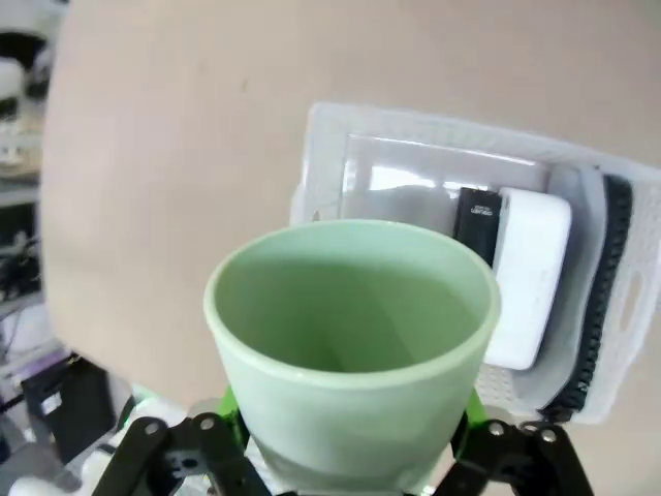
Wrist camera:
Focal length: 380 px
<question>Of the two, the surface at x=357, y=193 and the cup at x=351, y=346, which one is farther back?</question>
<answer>The surface at x=357, y=193.</answer>
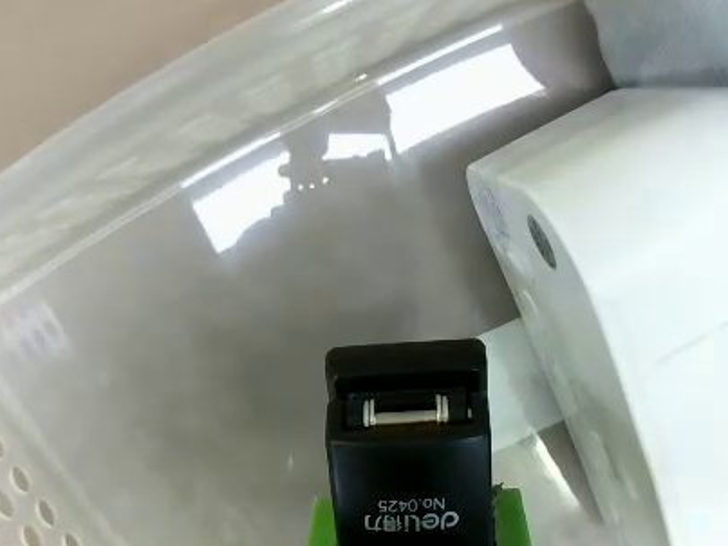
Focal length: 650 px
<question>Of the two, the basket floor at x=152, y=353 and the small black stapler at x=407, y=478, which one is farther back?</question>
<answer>The basket floor.</answer>
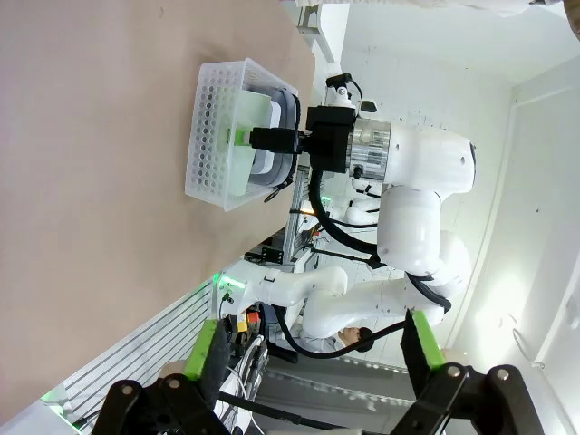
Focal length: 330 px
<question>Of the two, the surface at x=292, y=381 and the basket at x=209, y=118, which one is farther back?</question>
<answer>The surface at x=292, y=381.</answer>
